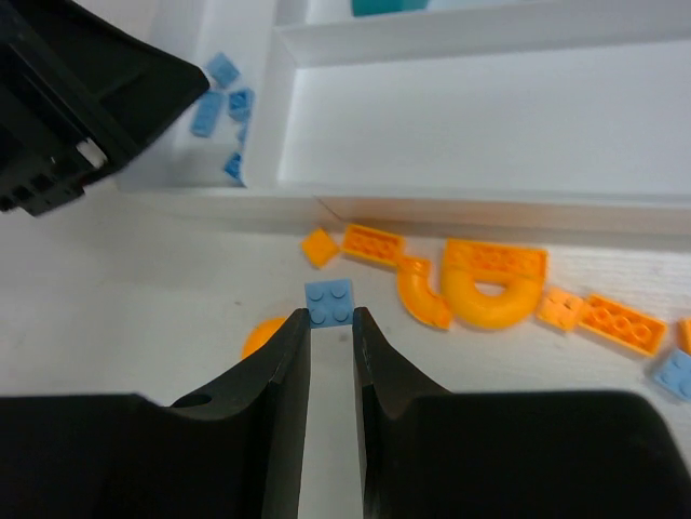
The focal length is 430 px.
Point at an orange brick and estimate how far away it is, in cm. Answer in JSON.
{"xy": [610, 319], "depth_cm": 18.5}
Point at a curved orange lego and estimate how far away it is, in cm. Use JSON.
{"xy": [425, 305], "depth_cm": 21.1}
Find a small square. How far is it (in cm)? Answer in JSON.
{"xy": [329, 297], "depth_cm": 14.6}
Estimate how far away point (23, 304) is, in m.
0.315
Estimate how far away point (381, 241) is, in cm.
22.7
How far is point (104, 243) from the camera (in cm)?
30.1
